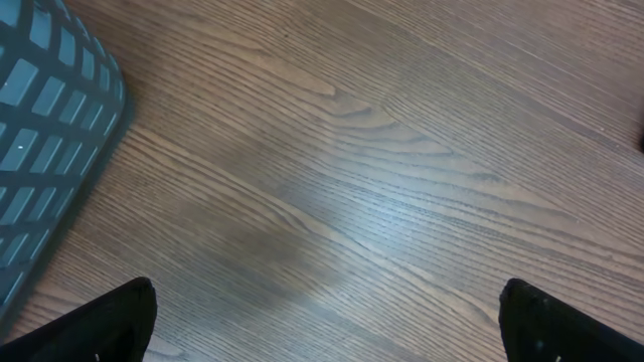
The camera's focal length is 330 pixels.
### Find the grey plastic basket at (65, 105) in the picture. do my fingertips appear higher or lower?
lower

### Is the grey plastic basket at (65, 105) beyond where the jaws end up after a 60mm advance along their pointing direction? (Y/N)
Y

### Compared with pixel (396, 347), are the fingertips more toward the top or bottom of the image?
top

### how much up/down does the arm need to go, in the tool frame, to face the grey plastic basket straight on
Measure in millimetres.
27 up

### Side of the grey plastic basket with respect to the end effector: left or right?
left

